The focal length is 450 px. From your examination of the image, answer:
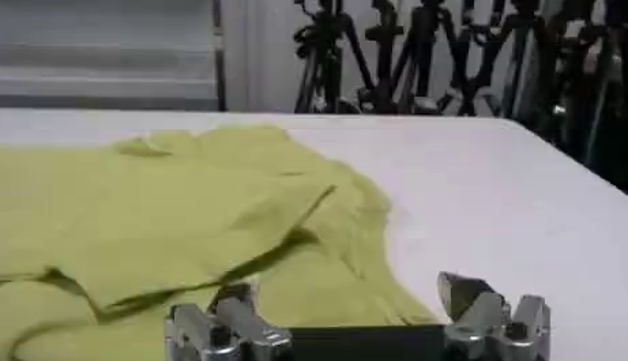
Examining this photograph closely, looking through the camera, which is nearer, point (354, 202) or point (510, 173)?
point (354, 202)

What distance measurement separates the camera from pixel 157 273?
11.12 inches

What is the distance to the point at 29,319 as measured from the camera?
0.806ft

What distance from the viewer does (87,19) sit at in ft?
4.393

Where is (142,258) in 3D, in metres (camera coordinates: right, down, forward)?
(-0.109, 0.050, 0.294)

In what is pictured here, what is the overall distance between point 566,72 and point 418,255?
1.102 metres

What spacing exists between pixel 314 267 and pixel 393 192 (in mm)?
140

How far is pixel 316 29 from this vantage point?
1118mm

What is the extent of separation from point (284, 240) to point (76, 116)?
40.9cm

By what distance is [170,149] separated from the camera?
480mm

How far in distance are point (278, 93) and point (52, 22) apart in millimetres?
687

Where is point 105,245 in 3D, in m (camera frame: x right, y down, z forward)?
(-0.137, 0.043, 0.306)

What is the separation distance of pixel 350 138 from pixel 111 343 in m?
0.370

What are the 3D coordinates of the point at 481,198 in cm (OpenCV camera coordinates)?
(15.3, 1.6, 40.2)

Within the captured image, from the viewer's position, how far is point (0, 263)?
0.294 meters

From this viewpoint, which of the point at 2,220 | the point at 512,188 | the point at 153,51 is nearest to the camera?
the point at 2,220

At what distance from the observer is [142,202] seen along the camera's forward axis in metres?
0.376

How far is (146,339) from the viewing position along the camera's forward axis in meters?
0.236

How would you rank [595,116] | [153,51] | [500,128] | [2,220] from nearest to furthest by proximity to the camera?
[2,220]
[500,128]
[595,116]
[153,51]

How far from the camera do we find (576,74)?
1.197 meters

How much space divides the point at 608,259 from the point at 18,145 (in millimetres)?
566

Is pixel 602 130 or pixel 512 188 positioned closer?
pixel 512 188
